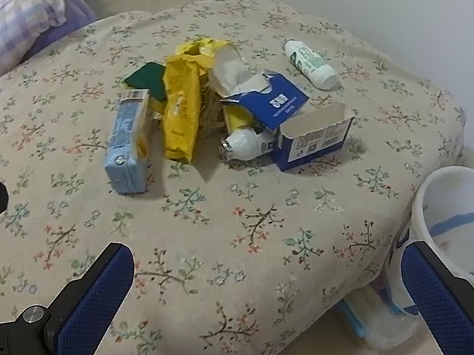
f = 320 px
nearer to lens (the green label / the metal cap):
the metal cap
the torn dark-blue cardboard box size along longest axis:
100 millimeters
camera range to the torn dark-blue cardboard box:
327 millimeters
